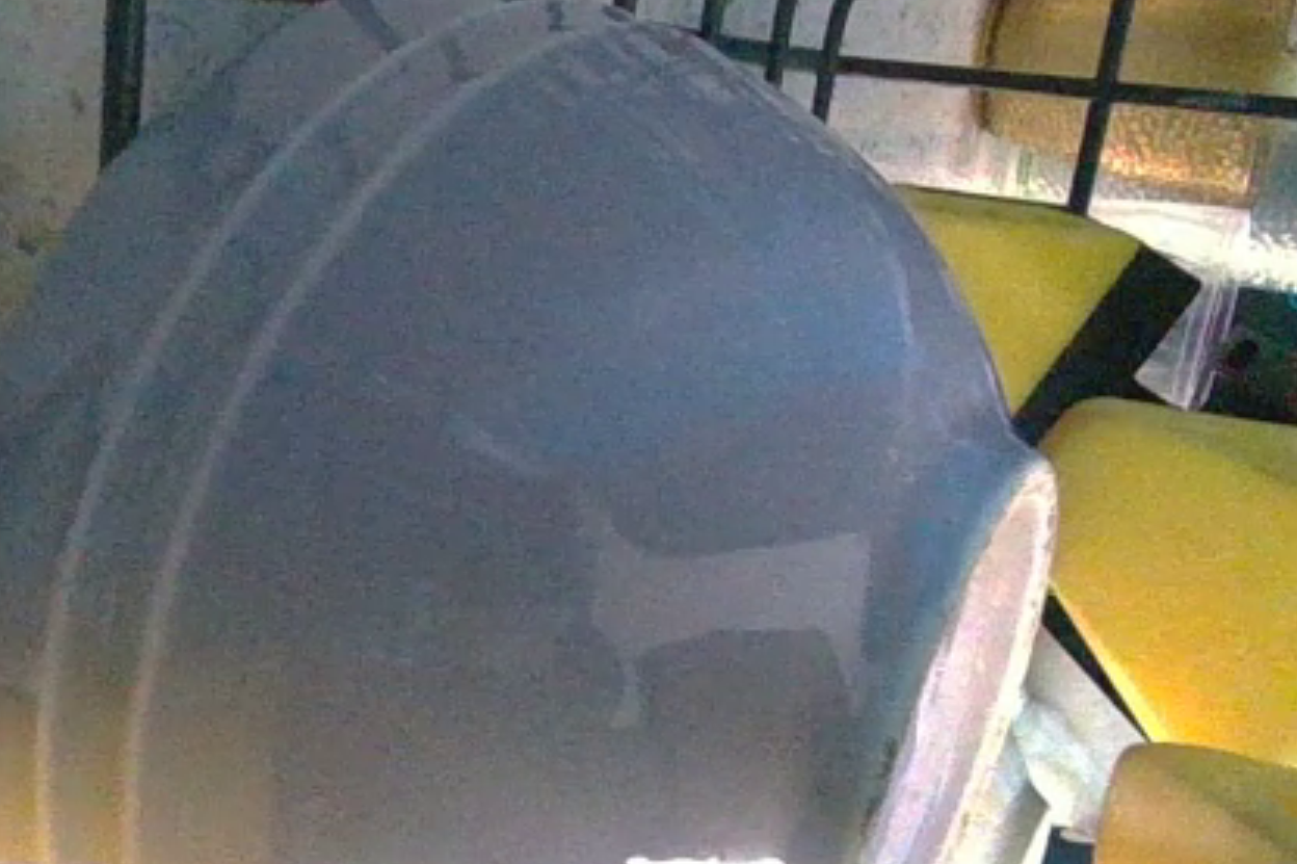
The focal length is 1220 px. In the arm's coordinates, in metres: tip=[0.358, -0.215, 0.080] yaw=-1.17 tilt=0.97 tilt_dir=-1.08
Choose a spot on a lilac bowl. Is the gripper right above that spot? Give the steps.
Lilac bowl: at (450, 553)
Going straight down, the gripper lands at: (527, 806)
Gap right in the picture ≈ -0.002 m
Gap up in the picture ≈ 0.021 m
Picture right, in the arm's axes = (cos(yaw), sin(yaw)) = (cos(-1.17), sin(-1.17)) = (0.390, -0.921)
Picture up, in the arm's axes = (-sin(yaw), cos(yaw)) = (0.921, 0.390)
Move = gap right × picture right + gap up × picture up = -0.002 × (0.390, -0.921) + 0.021 × (0.921, 0.390) = (0.019, 0.010) m
New position = tip + move = (0.358, -0.215) + (0.019, 0.010) = (0.377, -0.205) m
Distance to move = √(0.019² + 0.010²) = 0.021 m
Lined up (within 0.02 m)? 0.021 ≥ 0.02, so no
